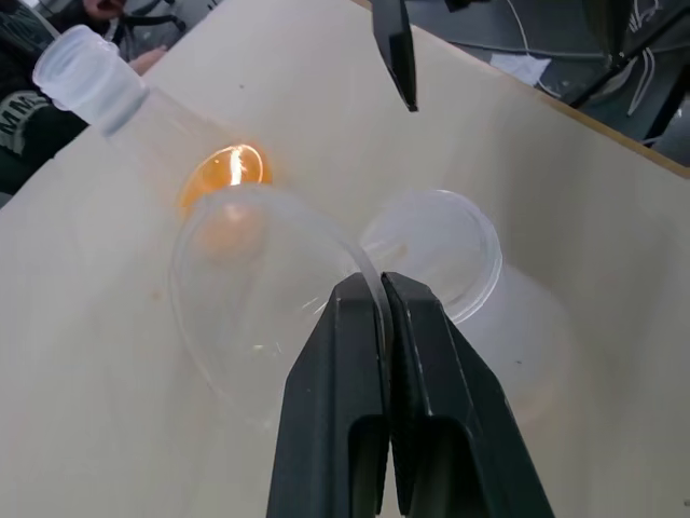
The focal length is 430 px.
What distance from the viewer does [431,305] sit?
76mm

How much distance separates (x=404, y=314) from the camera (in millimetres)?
74

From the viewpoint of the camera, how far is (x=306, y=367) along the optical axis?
0.067 metres

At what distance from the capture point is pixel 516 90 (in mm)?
322

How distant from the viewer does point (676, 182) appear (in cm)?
24.3

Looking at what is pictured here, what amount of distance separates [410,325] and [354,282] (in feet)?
0.059

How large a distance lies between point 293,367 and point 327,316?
1.1 centimetres

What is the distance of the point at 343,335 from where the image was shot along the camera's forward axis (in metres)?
0.068

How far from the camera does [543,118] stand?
302 mm

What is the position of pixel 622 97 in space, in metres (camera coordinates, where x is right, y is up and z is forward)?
(0.647, 0.374, 0.959)

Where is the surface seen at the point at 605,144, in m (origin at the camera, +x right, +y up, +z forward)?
(0.173, 0.076, 0.274)

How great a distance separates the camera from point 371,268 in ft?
0.310

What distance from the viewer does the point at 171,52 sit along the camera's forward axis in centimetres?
64.2

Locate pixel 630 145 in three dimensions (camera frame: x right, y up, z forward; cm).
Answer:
(18.5, 7.4, 26.7)
